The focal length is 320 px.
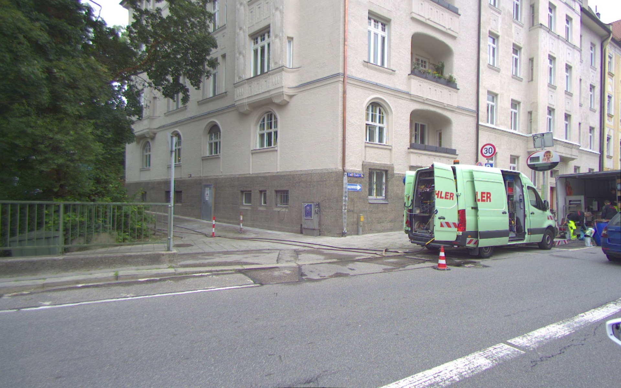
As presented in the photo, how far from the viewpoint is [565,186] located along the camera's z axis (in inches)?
615

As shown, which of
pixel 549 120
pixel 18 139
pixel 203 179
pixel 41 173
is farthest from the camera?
pixel 549 120

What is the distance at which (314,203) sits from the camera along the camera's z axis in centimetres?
1383

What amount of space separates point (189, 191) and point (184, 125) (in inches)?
175

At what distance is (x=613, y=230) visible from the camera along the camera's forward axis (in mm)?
7848

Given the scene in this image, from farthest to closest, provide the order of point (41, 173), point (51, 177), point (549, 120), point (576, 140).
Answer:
1. point (576, 140)
2. point (549, 120)
3. point (41, 173)
4. point (51, 177)

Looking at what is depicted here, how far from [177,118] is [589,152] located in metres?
34.8

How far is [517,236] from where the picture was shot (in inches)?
412

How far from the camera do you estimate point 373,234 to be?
1347 centimetres

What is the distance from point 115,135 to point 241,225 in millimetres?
6904

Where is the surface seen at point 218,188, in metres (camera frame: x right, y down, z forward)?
(-5.59, -0.48, 18.95)

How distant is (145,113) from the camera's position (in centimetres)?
2453

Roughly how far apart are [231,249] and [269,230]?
5061 millimetres

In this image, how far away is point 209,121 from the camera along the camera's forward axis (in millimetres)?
20052

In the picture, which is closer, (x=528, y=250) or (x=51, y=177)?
(x=528, y=250)

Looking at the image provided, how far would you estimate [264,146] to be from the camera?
16354 mm

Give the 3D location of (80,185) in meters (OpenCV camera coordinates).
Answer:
(-8.85, -0.40, 12.10)

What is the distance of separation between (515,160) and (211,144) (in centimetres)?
2039

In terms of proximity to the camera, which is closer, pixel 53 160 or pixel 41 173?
pixel 53 160

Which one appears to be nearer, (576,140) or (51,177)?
(51,177)

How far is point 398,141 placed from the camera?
15583 mm

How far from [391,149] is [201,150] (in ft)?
40.0

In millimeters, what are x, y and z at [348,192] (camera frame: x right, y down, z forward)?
(1564, -142, 13836)
